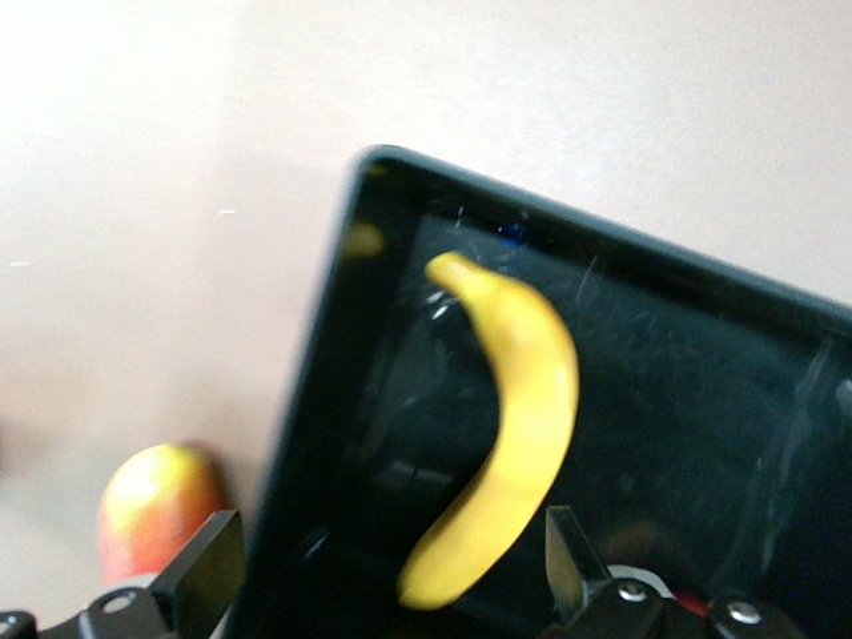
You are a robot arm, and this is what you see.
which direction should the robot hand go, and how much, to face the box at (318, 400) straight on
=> left by 3.7 centimeters / up by 2.5 centimeters
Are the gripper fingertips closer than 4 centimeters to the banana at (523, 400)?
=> no
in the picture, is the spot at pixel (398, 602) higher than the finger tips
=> no
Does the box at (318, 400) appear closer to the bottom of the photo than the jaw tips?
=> no
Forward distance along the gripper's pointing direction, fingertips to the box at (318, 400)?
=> approximately 5.8 centimeters
